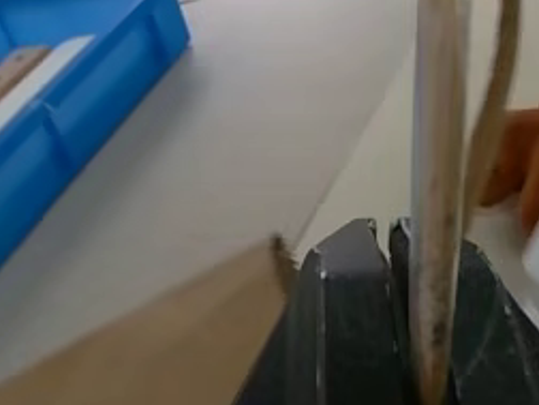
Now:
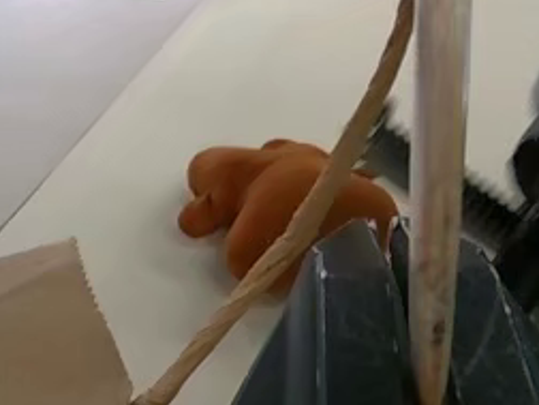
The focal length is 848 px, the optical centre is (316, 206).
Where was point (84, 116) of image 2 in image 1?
[364, 107]
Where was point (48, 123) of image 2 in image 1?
[332, 120]
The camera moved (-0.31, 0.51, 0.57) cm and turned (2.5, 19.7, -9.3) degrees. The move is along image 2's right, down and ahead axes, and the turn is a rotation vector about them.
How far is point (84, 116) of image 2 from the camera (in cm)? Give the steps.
Same point in image 1: (364, 107)
Lens distortion: small
Without the rotation = (364, 107) rotated by (-2.5, -19.7, 9.3) degrees = (80, 126)
Parallax in y = 126 − 116 = 10 px
Pixels from centre = 126 − 206 = -80 px
Depth = (focal length × move down − pixels from centre × move ahead) ÷ parallax = (848 × 0.51 − (-80) × 0.57) ÷ 10 = (432.48 − (-45.6)) ÷ 10 = 478.08 ÷ 10 = 47.8 cm
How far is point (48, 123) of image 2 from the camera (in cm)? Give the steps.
Same point in image 1: (332, 120)
Lens distortion: small
Without the rotation = (332, 120) rotated by (-2.5, -19.7, 9.3) degrees = (44, 133)
Parallax in y = 133 − 123 = 10 px
Pixels from centre = 133 − 206 = -73 px
Depth = (focal length × move down − pixels from centre × move ahead) ÷ parallax = (848 × 0.51 − (-73) × 0.57) ÷ 10 = (432.48 − (-41.61)) ÷ 10 = 474.09 ÷ 10 = 47.4 cm
